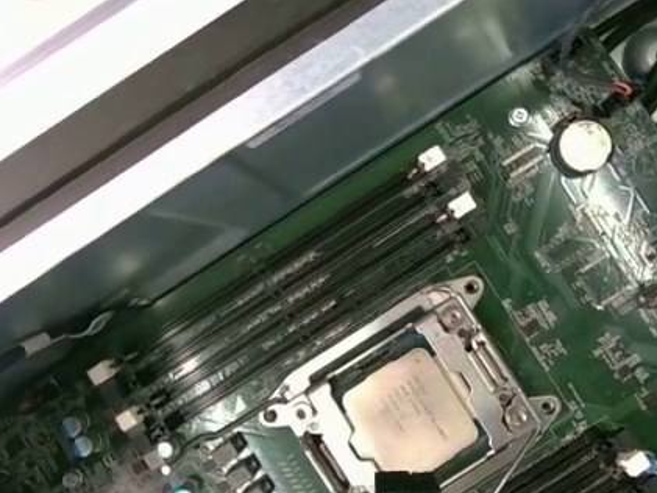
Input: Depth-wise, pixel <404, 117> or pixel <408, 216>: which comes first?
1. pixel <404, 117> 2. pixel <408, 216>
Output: 1
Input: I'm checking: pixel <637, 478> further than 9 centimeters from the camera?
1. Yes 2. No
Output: 1
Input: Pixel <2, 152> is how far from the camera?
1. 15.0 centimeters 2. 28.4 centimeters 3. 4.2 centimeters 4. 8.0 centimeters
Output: 2
